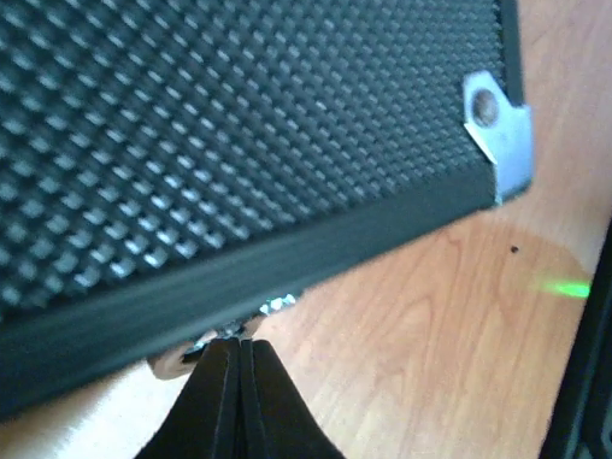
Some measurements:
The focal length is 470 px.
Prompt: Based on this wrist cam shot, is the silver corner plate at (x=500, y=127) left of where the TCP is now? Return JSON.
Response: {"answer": false}

